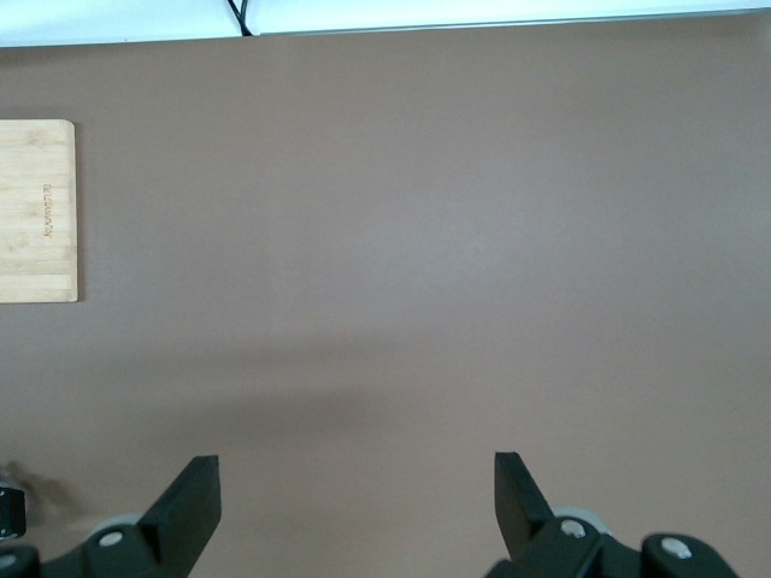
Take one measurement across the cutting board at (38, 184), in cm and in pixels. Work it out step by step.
Real size ≈ 23.7 cm
Edge pixels: (38, 121), (38, 301)
Size in pixels = 301 − 121 = 180 px
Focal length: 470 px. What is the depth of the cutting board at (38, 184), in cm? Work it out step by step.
Depth = focal length × real size ÷ size in pixels = 470 × 23.7 ÷ 180 = 61.9 cm
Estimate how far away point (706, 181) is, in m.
0.618
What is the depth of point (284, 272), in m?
0.620
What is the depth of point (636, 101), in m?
0.617
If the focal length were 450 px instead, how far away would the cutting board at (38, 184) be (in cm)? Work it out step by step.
Depth = focal length × real size ÷ size in pixels = 450 × 23.7 ÷ 180 = 59.2 cm
